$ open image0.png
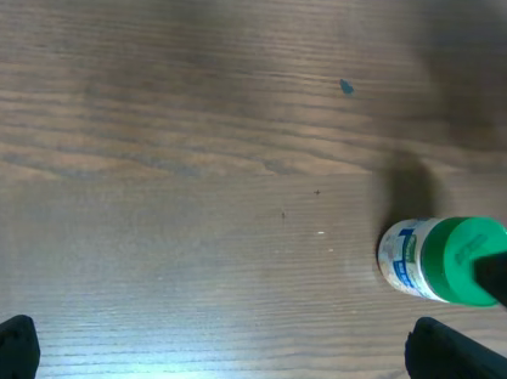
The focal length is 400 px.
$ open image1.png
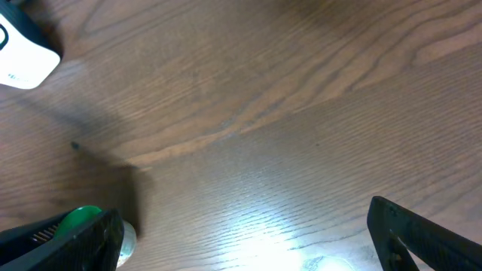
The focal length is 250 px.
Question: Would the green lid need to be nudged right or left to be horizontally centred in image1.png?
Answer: Right

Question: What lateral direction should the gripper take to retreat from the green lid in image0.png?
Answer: Left

